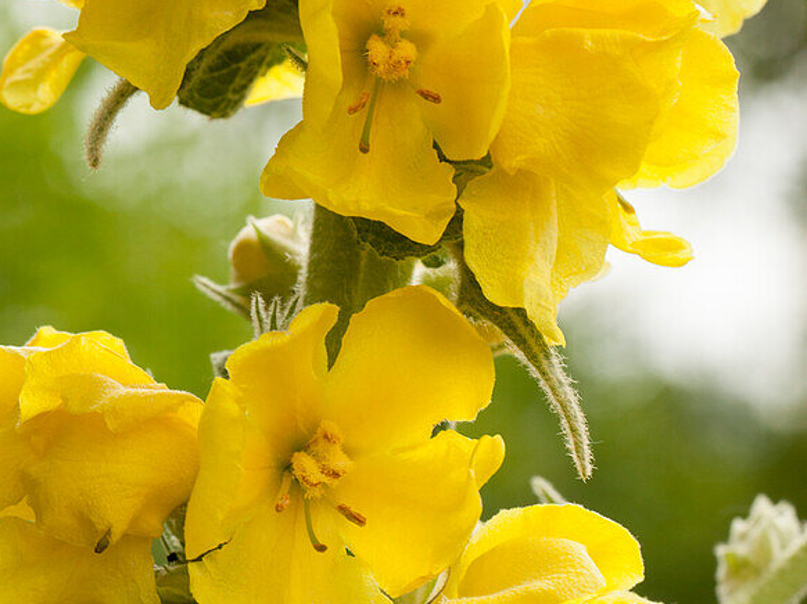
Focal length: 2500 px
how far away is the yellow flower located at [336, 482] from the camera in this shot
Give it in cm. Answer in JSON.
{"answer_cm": 22.3}
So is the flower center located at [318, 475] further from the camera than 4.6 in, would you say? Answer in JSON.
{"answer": true}
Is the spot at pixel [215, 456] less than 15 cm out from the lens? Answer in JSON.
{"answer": false}
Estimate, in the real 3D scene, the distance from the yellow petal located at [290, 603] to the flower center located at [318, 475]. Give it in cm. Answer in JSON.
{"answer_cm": 1.3}
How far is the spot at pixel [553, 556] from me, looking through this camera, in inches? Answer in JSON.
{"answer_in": 8.7}
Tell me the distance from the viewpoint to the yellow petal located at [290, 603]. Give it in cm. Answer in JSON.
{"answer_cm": 21.5}
